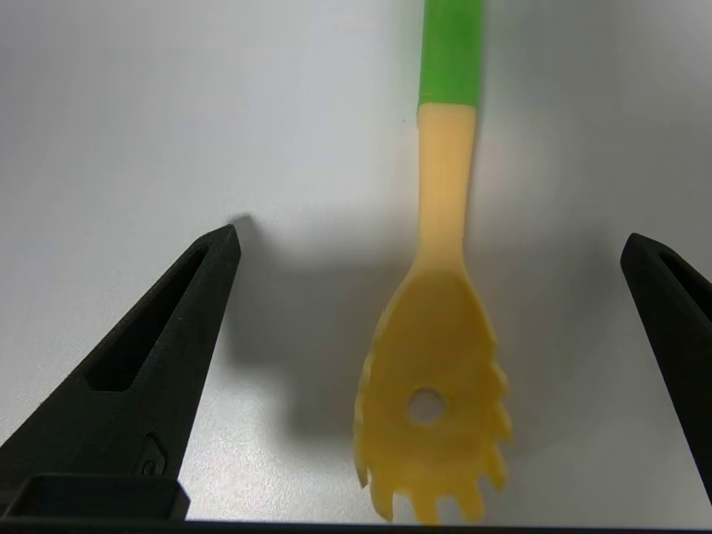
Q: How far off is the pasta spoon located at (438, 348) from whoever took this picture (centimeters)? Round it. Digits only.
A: 12
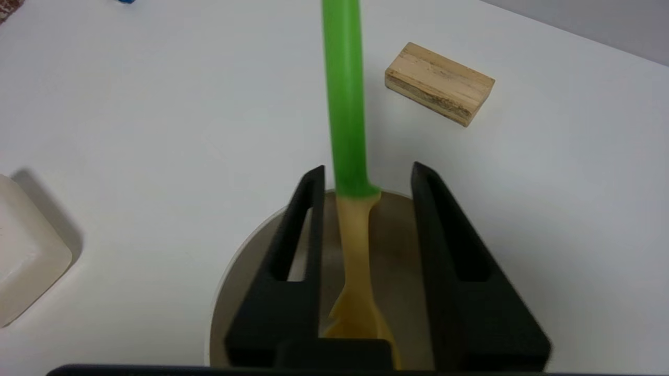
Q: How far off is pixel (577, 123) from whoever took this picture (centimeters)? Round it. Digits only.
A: 23
